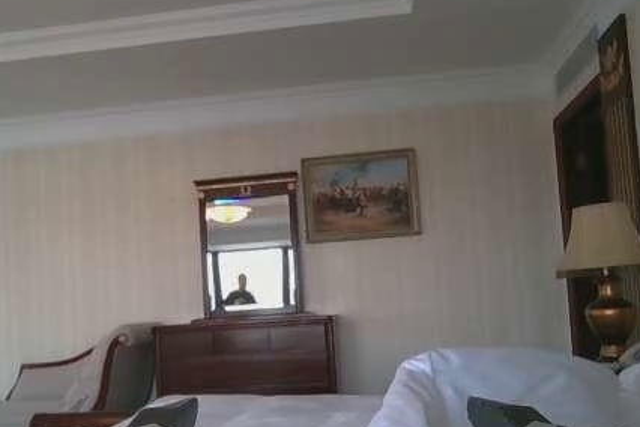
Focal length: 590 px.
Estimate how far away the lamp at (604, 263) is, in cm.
260.2
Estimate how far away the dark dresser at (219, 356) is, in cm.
368.3
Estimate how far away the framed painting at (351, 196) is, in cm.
401.8
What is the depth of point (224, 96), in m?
4.153
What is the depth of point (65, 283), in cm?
427.8
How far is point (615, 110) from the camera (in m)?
2.912
